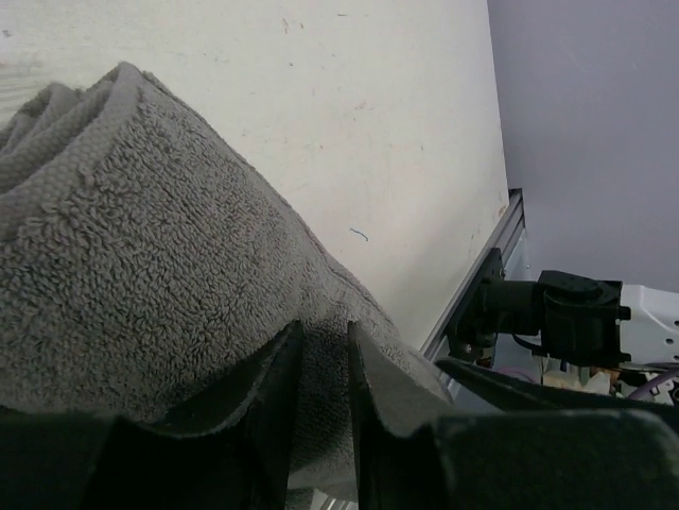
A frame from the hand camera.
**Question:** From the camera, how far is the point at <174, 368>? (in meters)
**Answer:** 0.106m

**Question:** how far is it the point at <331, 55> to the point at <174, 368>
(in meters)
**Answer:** 0.223m

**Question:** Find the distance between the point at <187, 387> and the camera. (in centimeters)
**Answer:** 10.9cm

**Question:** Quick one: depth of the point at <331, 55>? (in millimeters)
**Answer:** 261mm

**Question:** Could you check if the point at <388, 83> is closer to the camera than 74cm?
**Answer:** yes

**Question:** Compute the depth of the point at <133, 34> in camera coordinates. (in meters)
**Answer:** 0.154m

